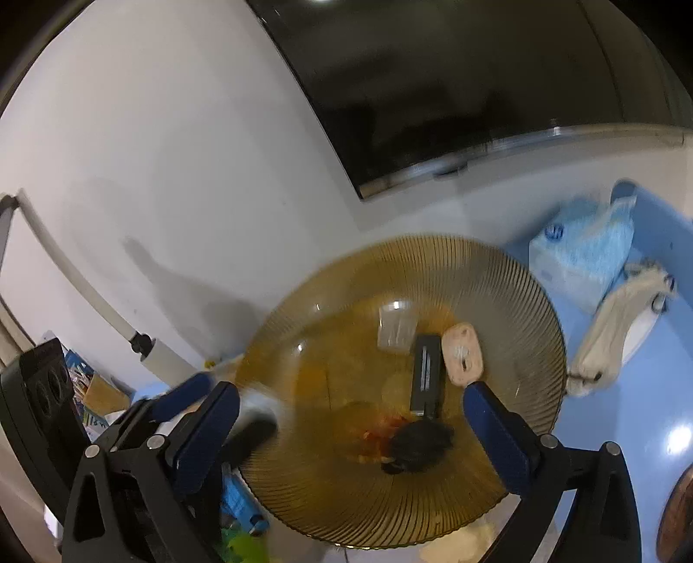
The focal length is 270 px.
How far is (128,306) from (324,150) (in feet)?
1.26

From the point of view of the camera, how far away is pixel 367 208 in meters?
0.27

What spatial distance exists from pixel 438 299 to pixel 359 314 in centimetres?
9.1

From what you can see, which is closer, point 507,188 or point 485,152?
point 485,152

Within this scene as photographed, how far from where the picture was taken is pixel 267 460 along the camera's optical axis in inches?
7.17

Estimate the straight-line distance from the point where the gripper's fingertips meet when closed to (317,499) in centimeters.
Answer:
10.6

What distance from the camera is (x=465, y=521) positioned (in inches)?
3.61

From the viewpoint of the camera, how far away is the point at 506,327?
0.636 ft

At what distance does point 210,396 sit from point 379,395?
17.7 centimetres

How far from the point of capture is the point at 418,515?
0.12m

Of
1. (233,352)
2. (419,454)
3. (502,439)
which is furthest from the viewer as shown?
(233,352)

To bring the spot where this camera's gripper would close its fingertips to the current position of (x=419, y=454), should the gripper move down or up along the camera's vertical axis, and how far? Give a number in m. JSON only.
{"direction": "down", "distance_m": 0.073}

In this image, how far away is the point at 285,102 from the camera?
0.620 ft

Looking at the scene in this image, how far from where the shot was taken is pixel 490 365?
20.2 cm

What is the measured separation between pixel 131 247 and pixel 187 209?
117 millimetres

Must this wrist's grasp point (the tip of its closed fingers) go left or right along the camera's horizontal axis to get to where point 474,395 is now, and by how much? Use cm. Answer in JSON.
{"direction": "right", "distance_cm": 4.9}

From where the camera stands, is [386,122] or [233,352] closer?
[386,122]

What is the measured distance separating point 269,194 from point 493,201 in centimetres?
25.1

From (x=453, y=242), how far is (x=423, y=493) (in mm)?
211

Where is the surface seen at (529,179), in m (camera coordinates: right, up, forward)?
(0.215, 0.153, 0.239)

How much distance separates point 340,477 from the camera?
0.594 feet

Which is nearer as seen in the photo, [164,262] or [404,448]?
[404,448]

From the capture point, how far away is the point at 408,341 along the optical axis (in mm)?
249

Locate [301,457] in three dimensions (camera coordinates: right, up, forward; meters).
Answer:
(-0.041, -0.130, 0.201)

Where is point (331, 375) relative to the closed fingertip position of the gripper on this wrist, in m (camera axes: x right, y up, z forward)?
(-0.021, -0.036, 0.147)

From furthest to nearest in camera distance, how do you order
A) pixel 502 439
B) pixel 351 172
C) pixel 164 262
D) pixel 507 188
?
pixel 164 262 → pixel 507 188 → pixel 351 172 → pixel 502 439

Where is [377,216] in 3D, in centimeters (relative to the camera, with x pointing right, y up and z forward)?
(3.0, 9.7, 27.5)
